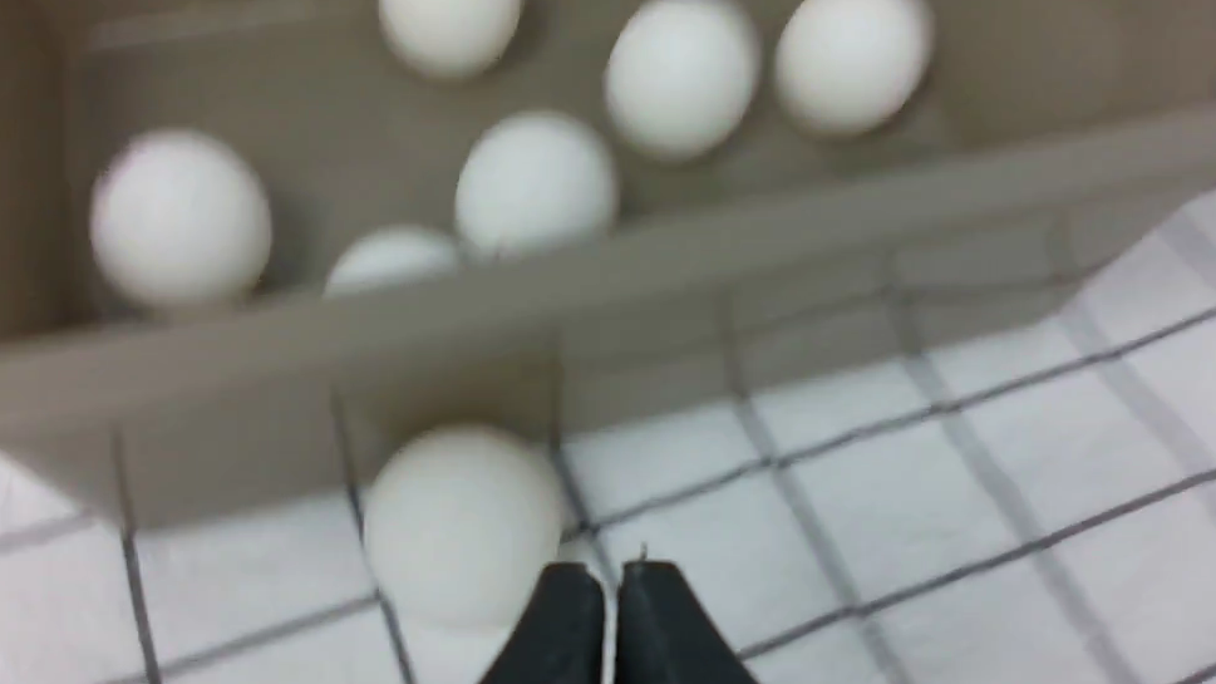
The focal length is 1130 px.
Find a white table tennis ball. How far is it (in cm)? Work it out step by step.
Pixel: (464, 496)
Endpoints: (463, 427), (463, 628)
Size in the image = 628 - 427 = 201 px
Physical size ≈ 4.0 cm
Depth = focal length * physical size / size in the image = 1130 * 4.0 / 201 = 22.5 cm
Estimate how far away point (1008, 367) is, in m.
0.291
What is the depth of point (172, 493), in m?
0.227
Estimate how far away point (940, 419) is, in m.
0.280
